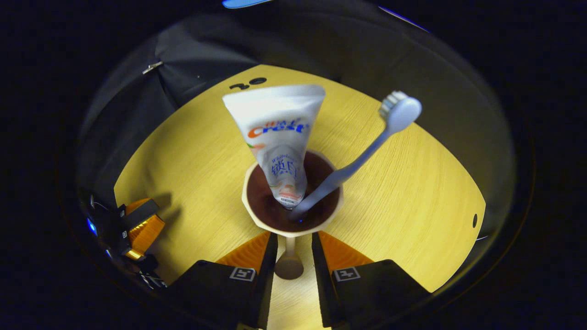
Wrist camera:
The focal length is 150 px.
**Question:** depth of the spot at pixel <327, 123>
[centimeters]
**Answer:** ~27.8 centimeters

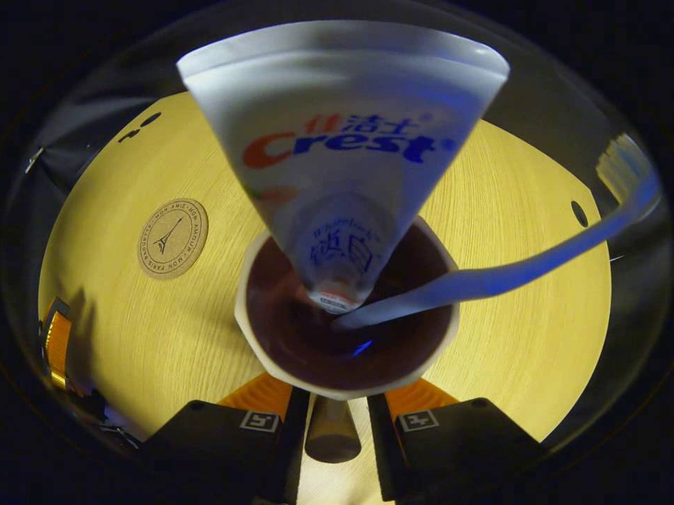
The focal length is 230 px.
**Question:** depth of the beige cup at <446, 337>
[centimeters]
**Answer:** ~6.5 centimeters

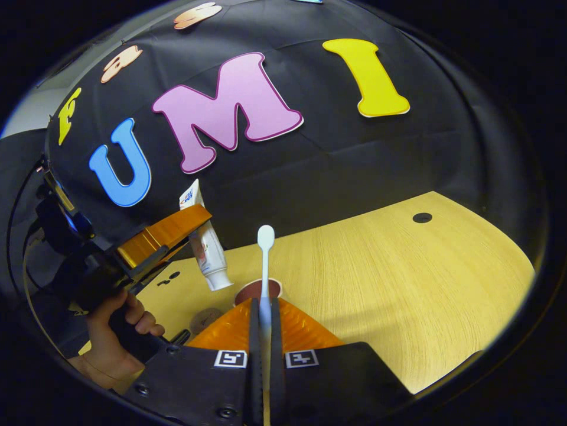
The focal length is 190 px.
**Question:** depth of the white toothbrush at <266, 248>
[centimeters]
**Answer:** ~16.0 centimeters

